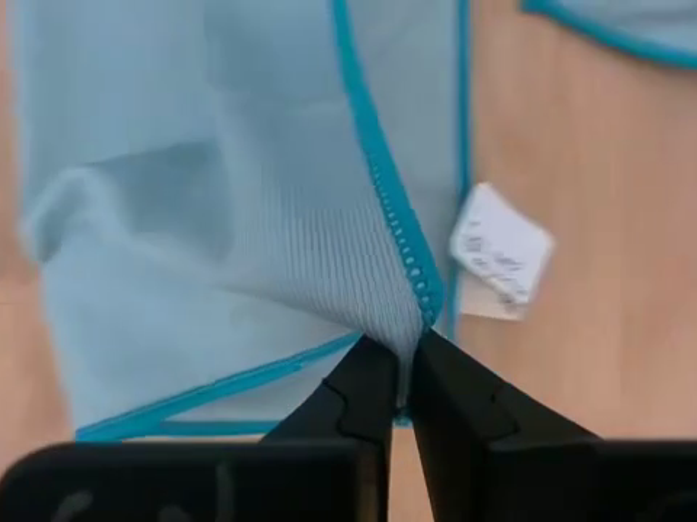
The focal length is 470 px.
Query: Which one is closer up, point (x=109, y=29) or point (x=543, y=340)?
Result: point (x=109, y=29)
Query: How far off is point (x=530, y=161) from whoever took this picture, in centimeters? Just the number.
Result: 21.1
Query: What is the depth value of point (x=79, y=364), in centimeters? Just the number.
Result: 18.6
Query: How far is point (x=32, y=226) from point (x=543, y=340), in centimeters? Just the number.
Result: 22.3
Query: Which object has the greater depth, point (x=511, y=316) or point (x=32, y=226)?
Result: point (x=511, y=316)
Query: What's the distance to point (x=537, y=137) from the camera position, in centimeters? Just the number.
Result: 21.0
